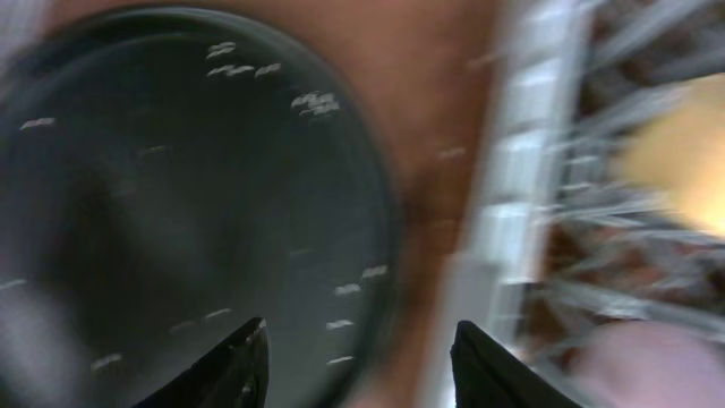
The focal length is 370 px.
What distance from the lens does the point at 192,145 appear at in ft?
0.974

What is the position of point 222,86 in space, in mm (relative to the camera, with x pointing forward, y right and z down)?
(299, -111, -95)

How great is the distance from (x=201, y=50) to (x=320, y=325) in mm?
241

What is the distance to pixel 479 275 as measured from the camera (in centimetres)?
21.1

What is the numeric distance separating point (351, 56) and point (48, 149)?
0.266 meters

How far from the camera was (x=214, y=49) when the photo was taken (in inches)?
11.76

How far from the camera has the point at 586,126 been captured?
10.29 inches

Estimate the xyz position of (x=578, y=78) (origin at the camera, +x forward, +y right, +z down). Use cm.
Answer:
(26.5, 15.9, -9.1)

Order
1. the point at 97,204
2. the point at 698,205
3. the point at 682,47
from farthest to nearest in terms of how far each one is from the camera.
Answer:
the point at 97,204
the point at 682,47
the point at 698,205

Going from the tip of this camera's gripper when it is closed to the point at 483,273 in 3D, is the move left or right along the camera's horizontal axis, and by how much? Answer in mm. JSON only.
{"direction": "right", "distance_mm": 69}

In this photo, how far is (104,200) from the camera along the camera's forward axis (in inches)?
11.75

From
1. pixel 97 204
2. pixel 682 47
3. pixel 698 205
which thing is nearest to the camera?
pixel 698 205

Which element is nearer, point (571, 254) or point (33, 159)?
point (571, 254)

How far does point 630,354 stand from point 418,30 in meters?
0.265

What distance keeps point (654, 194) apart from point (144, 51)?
37.1 cm

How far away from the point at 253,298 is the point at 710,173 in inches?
11.17

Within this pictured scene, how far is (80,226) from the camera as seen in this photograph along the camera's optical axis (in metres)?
0.298

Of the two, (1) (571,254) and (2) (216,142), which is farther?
(2) (216,142)

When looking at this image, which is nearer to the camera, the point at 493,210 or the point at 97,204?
the point at 493,210

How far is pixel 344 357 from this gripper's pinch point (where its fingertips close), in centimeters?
19.6

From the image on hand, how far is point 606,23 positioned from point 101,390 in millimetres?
476

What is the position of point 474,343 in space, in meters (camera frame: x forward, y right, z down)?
(0.079, 0.025, 0.030)

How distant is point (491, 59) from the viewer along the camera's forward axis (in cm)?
28.9

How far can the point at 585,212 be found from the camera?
25.3 centimetres

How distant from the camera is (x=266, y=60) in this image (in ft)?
0.956

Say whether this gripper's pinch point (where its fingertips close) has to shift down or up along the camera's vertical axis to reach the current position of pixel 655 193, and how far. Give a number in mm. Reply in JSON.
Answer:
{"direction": "up", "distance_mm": 40}

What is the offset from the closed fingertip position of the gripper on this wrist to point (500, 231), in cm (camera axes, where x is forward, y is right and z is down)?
(9.7, 7.4, -2.0)
